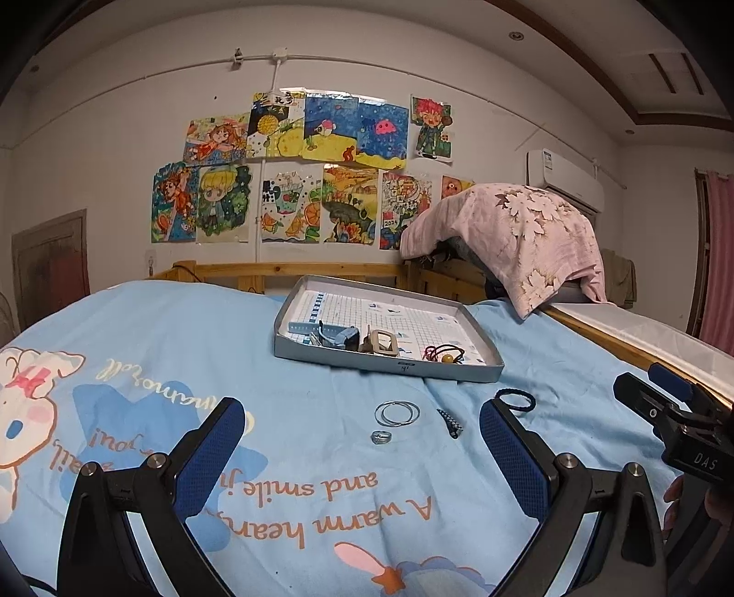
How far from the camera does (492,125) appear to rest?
3.996 ft

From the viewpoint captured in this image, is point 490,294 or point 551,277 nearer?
point 551,277

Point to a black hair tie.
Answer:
(516, 398)

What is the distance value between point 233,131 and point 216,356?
115.8cm

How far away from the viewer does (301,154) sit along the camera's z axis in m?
1.077

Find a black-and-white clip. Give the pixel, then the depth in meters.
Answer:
(450, 423), 0.302 meters

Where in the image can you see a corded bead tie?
[445, 354]

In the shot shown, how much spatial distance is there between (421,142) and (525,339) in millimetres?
1157

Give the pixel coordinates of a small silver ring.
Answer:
(381, 436)

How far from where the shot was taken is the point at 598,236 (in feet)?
5.246

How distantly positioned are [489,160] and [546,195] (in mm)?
823

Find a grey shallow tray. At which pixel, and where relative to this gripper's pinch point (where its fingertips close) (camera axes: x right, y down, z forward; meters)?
(482, 368), offset (0.175, 0.036, 0.255)

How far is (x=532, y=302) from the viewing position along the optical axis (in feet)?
1.782

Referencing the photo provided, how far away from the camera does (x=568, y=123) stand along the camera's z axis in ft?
4.283

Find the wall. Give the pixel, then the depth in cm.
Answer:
(280, 164), 106.8 cm

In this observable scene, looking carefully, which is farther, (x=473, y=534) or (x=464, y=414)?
(x=464, y=414)

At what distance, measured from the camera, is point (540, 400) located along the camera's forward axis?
31.2 centimetres

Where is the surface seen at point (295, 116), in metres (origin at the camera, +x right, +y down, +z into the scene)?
(-0.303, -0.918, 1.008)

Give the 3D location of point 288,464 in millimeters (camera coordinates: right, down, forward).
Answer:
(-67, 131, 226)

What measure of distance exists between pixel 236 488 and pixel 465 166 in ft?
5.183

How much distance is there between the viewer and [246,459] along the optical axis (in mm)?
219

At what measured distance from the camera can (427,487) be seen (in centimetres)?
20.9

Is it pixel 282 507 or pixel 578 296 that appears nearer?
pixel 282 507
